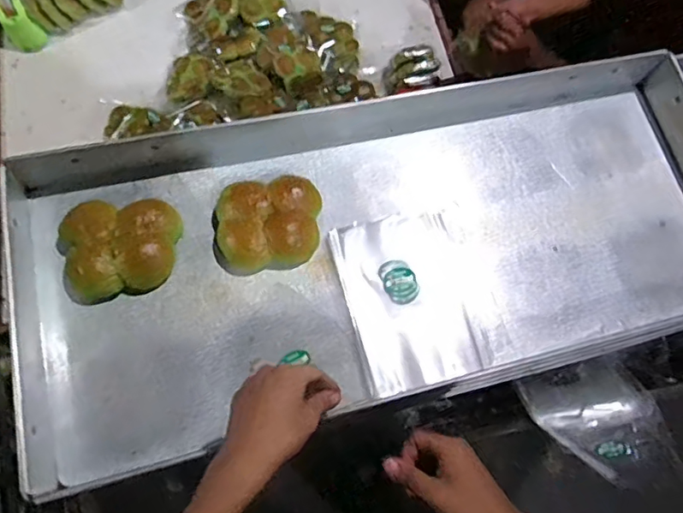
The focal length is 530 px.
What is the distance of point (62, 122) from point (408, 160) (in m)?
1.14

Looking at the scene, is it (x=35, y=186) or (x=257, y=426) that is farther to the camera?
(x=35, y=186)

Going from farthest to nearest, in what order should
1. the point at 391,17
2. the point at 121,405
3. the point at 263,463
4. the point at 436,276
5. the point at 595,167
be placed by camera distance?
the point at 391,17
the point at 595,167
the point at 436,276
the point at 121,405
the point at 263,463

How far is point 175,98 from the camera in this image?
4.358 ft

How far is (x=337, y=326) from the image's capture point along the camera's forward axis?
60.2 cm

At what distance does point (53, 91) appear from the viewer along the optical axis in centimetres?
145.7

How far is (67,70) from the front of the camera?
1469 millimetres

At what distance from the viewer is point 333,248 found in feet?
2.04

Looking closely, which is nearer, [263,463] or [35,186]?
[263,463]

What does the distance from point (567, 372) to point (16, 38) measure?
1590 millimetres

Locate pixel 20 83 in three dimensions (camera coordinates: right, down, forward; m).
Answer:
(-0.863, -0.466, 1.469)

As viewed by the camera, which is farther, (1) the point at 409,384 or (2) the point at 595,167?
(2) the point at 595,167

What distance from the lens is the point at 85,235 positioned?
0.58 metres

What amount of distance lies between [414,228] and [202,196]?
25.8cm

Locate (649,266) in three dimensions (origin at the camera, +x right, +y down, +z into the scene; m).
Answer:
(0.392, 0.013, 0.660)

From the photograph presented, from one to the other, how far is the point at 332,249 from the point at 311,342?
0.363 feet

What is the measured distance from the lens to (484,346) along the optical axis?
0.61 meters

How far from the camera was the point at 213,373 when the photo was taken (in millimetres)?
584

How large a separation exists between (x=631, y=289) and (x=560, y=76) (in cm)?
29.8

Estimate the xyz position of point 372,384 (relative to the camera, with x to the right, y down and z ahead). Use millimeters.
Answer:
(35, 142, 581)

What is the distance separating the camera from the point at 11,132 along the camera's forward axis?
1435mm

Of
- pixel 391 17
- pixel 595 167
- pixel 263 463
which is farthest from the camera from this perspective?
pixel 391 17

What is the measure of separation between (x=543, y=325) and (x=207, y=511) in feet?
1.40
